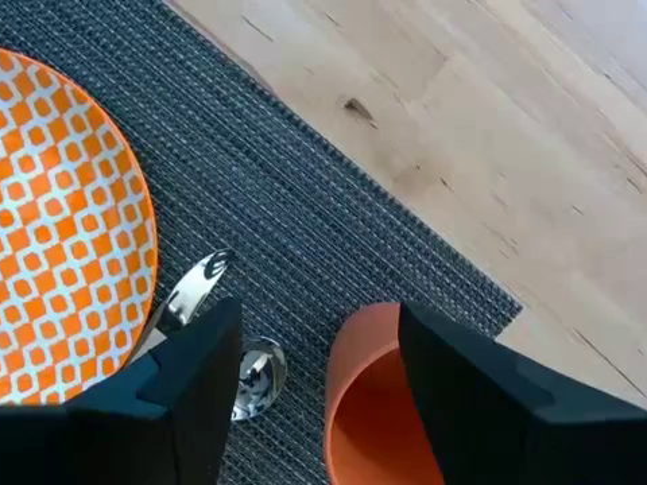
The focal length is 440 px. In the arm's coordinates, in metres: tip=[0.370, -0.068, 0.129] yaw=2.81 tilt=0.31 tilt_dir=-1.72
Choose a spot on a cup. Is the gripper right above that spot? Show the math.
Cup: at (375, 403)
Going straight down, the gripper lands at: (315, 263)
Error right in the image ≈ 0.033 m
Error up in the image ≈ -0.073 m
Image right, in the arm's axes = (cos(yaw), sin(yaw)) = (cos(2.81), sin(2.81)) = (-0.946, 0.326)
Image up, in the arm's axes = (-sin(yaw), cos(yaw)) = (-0.326, -0.946)
Move = error right · image right + error up · image up = 0.033 · (-0.946, 0.326) + (-0.073) · (-0.326, -0.946) = (-0.007, 0.080) m
New position = tip + move = (0.370, -0.068) + (-0.007, 0.080) = (0.363, 0.012) m
Distance to move = √((-0.007)² + 0.080²) = 0.080 m
Lined up (within 0.02 m)? 0.080 ≥ 0.02, so no
